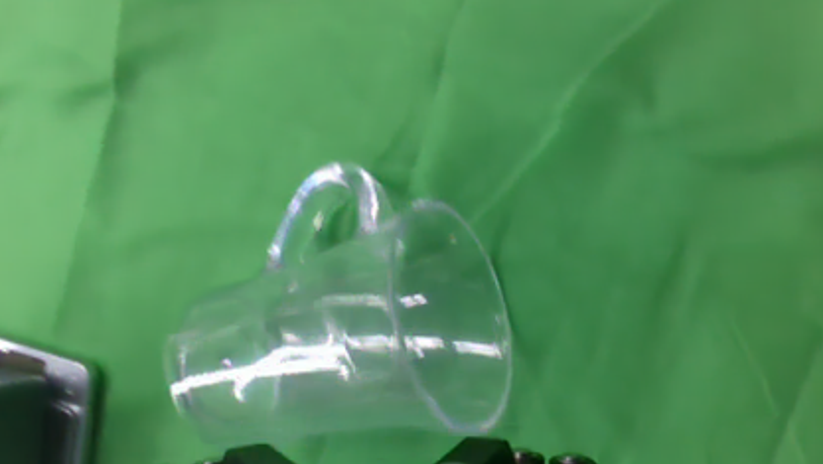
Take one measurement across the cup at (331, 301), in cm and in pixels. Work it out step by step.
Actual span ≈ 14.2 cm
Edge pixels: (191, 307), (501, 295)
Apparent span = sqrt((501 - 191)^2 + (307 - 295)^2) = 310 px
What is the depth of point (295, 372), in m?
0.349
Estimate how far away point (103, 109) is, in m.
0.486
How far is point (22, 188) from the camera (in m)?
0.516
